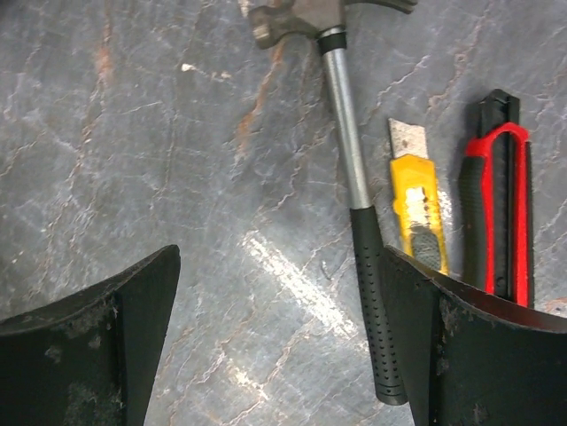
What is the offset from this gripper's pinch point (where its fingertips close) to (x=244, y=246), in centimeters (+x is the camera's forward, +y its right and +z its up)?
(7.6, -2.2, -0.3)

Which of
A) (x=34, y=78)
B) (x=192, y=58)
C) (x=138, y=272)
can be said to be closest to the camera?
(x=138, y=272)

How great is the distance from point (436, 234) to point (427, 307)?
0.101m

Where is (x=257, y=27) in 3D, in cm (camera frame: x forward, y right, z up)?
(17.8, -1.3, 9.6)

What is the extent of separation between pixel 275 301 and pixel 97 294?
14.8cm

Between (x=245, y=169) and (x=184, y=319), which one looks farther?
(x=184, y=319)

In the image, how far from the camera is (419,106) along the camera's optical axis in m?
0.187

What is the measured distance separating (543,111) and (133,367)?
0.217 metres

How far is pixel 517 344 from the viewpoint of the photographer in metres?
0.062

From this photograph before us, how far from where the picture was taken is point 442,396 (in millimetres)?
92

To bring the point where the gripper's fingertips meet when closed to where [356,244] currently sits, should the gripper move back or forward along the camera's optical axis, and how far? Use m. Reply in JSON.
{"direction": "forward", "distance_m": 0.049}

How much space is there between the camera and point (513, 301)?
18.5cm

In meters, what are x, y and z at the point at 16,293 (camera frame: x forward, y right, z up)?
(0.273, -0.211, -0.063)

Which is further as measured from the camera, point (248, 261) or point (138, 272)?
point (248, 261)

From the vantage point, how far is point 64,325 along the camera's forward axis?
7.3 centimetres

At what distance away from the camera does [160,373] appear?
26.3cm

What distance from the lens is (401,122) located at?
18.5cm

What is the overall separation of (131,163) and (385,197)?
0.164m

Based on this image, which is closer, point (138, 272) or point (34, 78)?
point (138, 272)

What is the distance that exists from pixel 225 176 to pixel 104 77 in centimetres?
10.0

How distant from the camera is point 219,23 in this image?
198 mm

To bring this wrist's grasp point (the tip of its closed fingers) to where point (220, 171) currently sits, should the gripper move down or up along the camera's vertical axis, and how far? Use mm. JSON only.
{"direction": "up", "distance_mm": 44}

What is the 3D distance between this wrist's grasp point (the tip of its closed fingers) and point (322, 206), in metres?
0.070

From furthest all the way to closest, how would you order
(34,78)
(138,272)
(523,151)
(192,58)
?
(34,78) > (192,58) > (523,151) > (138,272)

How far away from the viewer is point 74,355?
7.4cm

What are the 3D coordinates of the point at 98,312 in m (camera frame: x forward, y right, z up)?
(0.084, -0.045, -0.024)

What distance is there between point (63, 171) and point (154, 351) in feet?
0.585
